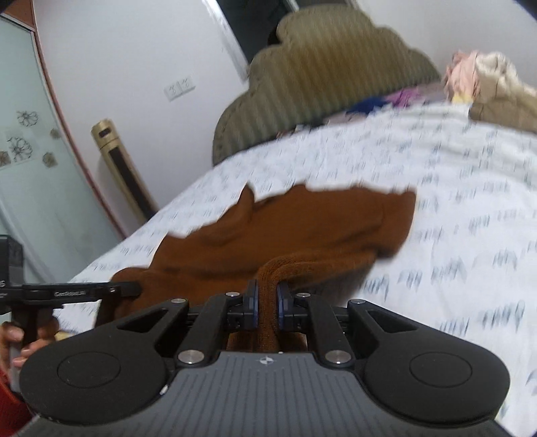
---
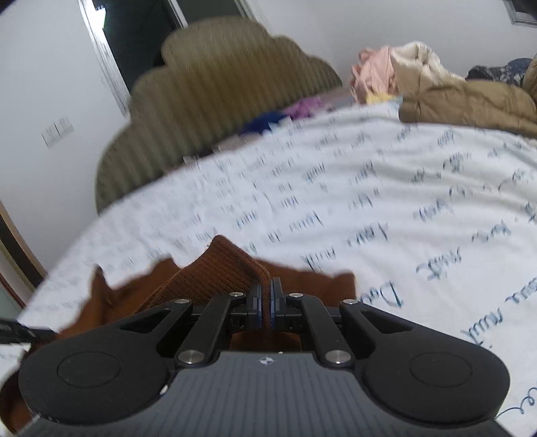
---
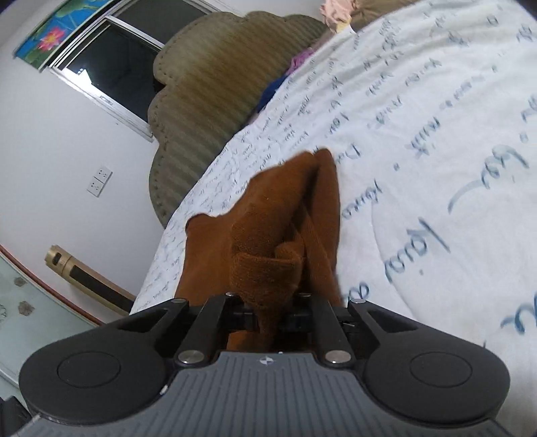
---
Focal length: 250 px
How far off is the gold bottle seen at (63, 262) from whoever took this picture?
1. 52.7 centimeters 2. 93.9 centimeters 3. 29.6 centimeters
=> 2
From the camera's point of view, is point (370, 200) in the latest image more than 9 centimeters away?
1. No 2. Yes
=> 2
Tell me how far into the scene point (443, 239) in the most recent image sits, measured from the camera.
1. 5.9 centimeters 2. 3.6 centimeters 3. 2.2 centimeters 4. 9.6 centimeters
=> 4
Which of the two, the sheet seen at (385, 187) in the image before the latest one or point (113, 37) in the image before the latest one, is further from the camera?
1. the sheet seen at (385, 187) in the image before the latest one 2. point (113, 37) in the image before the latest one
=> 2
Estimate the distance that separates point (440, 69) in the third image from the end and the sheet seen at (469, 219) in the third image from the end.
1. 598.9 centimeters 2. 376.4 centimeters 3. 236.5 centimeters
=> 3
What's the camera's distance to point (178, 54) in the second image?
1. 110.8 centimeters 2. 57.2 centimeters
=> 1
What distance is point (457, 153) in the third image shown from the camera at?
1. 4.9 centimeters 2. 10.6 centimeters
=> 2
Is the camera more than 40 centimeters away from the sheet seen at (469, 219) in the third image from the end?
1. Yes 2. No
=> 2
